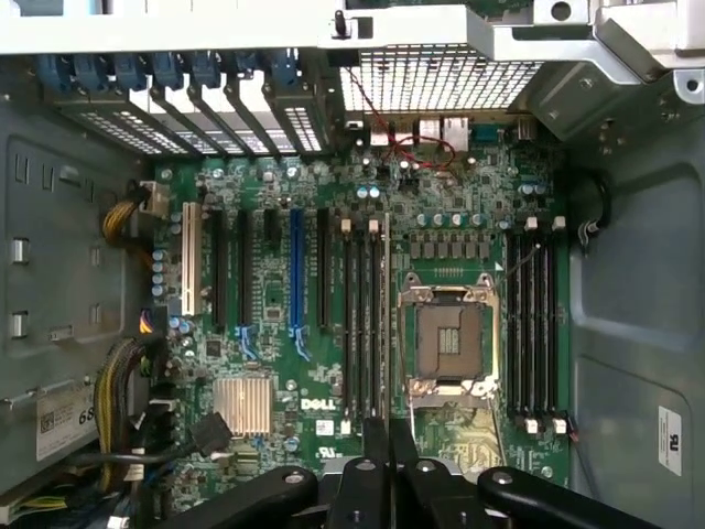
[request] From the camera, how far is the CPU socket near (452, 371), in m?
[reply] about 0.33 m
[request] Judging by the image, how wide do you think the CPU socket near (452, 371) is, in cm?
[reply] about 8 cm
